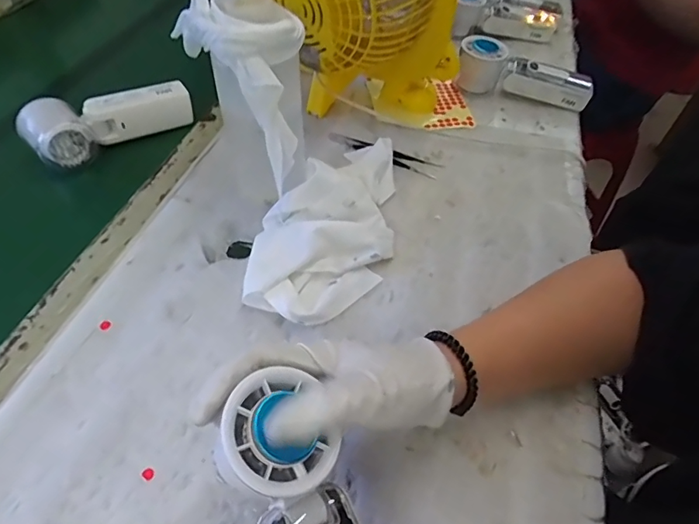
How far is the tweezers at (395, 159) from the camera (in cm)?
49.7
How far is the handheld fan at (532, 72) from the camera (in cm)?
57.4
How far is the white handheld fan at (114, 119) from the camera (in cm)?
50.0
